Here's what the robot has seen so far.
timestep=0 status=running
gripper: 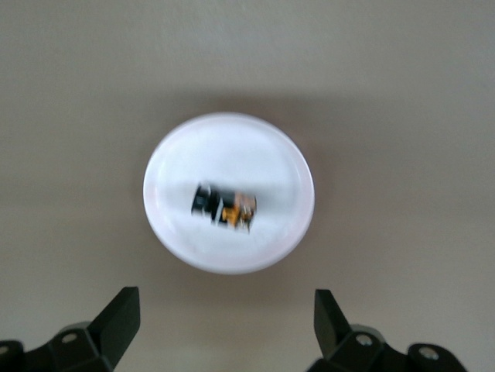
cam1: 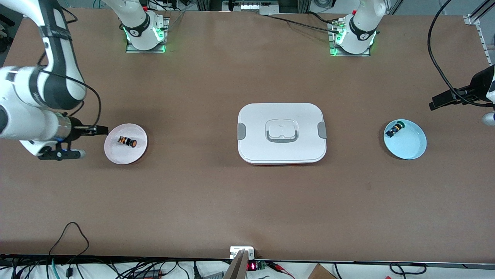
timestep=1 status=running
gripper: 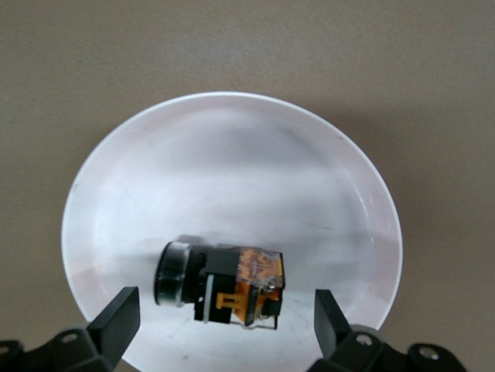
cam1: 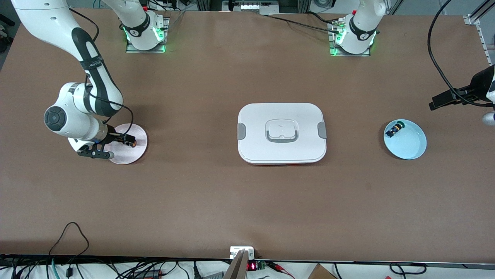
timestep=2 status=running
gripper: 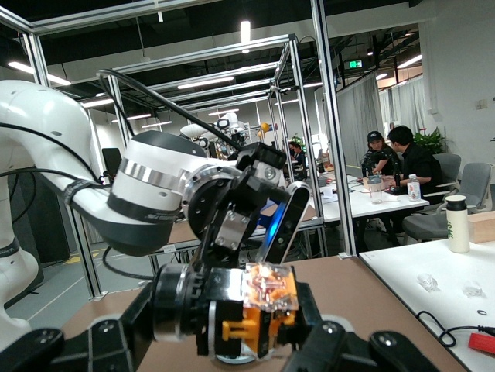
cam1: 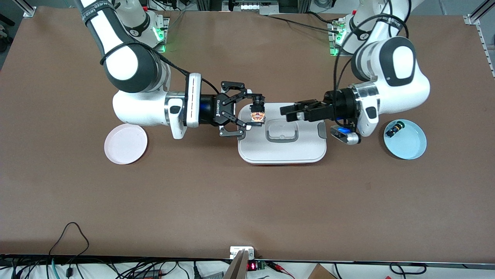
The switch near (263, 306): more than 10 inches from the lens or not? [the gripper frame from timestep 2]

No.

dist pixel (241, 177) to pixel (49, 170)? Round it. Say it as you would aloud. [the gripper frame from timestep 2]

Eleven inches.

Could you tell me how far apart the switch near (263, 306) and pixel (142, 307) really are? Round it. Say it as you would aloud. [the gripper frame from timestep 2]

Two inches.

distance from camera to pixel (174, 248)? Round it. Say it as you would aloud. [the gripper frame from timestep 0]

Fourteen inches.

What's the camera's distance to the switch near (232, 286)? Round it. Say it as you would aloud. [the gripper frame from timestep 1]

Six inches.

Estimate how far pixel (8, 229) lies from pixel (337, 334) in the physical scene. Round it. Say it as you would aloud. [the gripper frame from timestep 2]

Twenty-nine inches.

